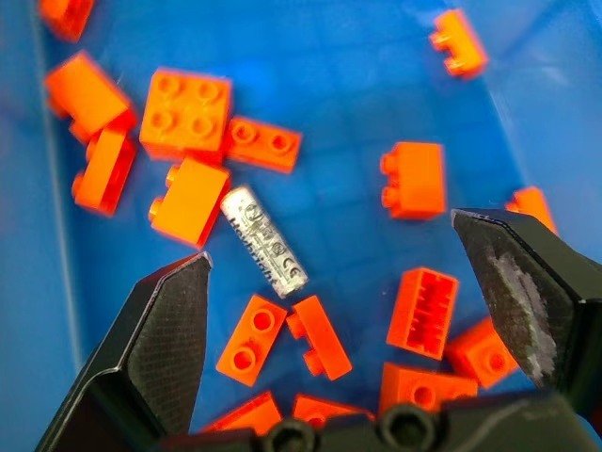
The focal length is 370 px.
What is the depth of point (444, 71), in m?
0.190
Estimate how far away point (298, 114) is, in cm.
16.9
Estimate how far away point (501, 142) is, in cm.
18.4
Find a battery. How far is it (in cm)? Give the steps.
Pixel: (264, 239)
Edge pixels: (229, 191), (296, 289)
Size in pixels = sqrt((296 - 229)^2 + (289 - 191)^2) = 119 px
Real size ≈ 4.6 cm
Depth = focal length * real size / size in pixels = 370 * 4.6 / 119 = 14.3 cm
